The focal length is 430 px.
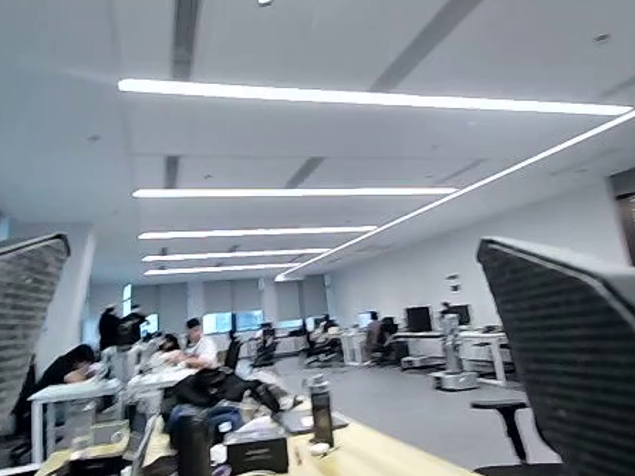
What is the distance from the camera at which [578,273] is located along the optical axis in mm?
66

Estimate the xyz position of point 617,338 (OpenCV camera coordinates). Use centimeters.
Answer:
(3.9, 1.3, 6.0)

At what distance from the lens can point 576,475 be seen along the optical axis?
6.6cm

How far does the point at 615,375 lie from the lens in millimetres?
61

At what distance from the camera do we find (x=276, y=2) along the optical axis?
203.1 cm

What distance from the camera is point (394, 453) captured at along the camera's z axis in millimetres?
1273

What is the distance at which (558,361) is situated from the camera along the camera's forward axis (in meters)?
0.070

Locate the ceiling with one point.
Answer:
(249, 26)

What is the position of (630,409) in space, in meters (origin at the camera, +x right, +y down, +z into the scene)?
(0.040, 0.022, 0.059)

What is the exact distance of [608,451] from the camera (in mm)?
61

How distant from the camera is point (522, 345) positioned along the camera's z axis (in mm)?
78
